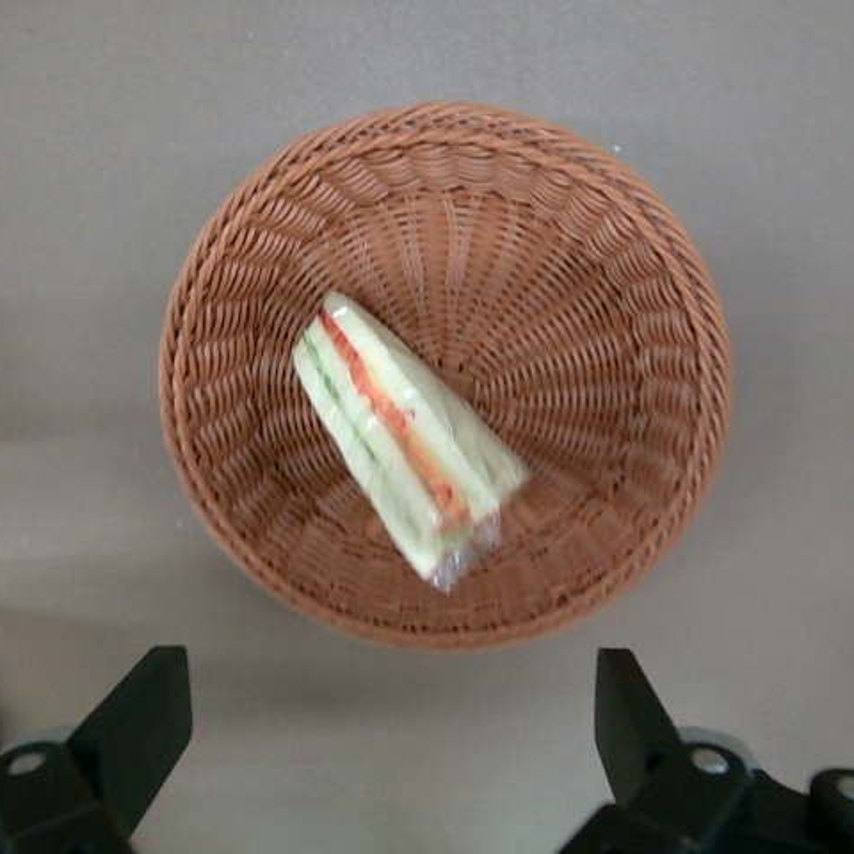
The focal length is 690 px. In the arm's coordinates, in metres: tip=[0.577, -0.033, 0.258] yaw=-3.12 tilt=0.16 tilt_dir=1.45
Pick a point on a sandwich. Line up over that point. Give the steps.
Sandwich: at (406, 433)
Going straight down, the gripper lands at: (427, 442)
Gap right in the picture ≈ -0.010 m
Gap up in the picture ≈ 0.002 m
Picture right, in the arm's axes = (cos(yaw), sin(yaw)) = (cos(-3.12), sin(-3.12)) = (-1.000, -0.022)
Picture up, in the arm's axes = (-sin(yaw), cos(yaw)) = (0.022, -1.000)
Move = gap right · picture right + gap up · picture up = -0.010 · (-1.000, -0.022) + 0.002 · (0.022, -1.000) = (0.010, -0.002) m
Target = tip + move = (0.577, -0.033) + (0.010, -0.002) = (0.587, -0.035) m
Distance to move = √(0.010² + (-0.002)²) = 0.010 m
Lined up to begin with (within 0.02 m)? 0.010 < 0.02, so yes
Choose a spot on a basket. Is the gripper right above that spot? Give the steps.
Basket: at (621, 305)
Going straight down, the gripper lands at: (427, 442)
Gap right in the picture ≈ 0.103 m
Gap up in the picture ≈ 0.048 m
Picture right, in the arm's axes = (cos(yaw), sin(yaw)) = (cos(-3.12), sin(-3.12)) = (-1.000, -0.022)
Picture up, in the arm's axes = (-sin(yaw), cos(yaw)) = (0.022, -1.000)
Move = gap right · picture right + gap up · picture up = 0.103 · (-1.000, -0.022) + 0.048 · (0.022, -1.000) = (-0.102, -0.050) m
Target = tip + move = (0.577, -0.033) + (-0.102, -0.050) = (0.475, -0.083) m
Distance to move = √((-0.102)² + (-0.050)²) = 0.114 m
Lined up (within 0.02 m)? 0.114 ≥ 0.02, so no
